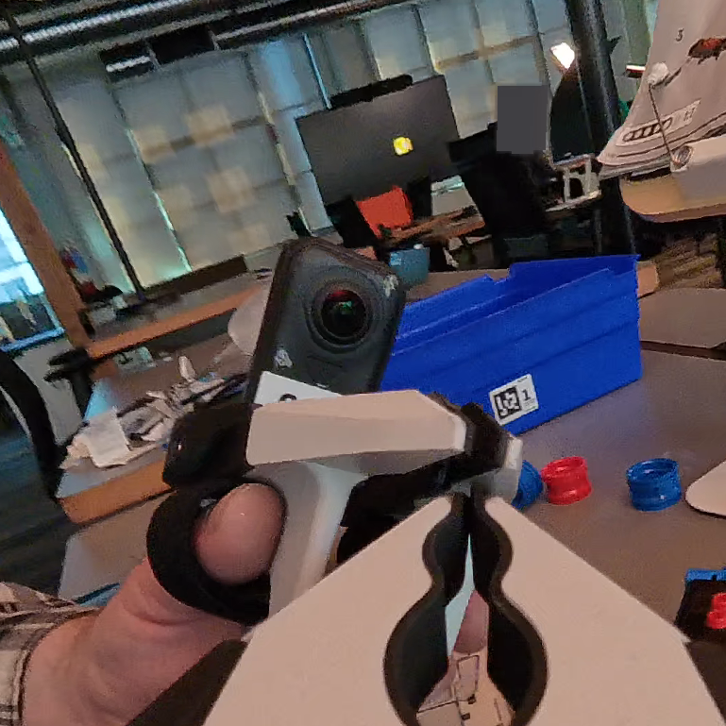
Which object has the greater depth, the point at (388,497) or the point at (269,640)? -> The point at (388,497)
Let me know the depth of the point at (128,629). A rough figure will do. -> 23 centimetres
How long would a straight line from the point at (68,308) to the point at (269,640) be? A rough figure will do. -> 537 centimetres
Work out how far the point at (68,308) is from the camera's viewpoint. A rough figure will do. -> 518 centimetres
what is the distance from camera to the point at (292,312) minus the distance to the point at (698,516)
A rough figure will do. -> -12 centimetres
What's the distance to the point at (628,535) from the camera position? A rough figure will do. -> 41 centimetres
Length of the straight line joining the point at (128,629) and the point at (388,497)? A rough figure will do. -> 10 centimetres
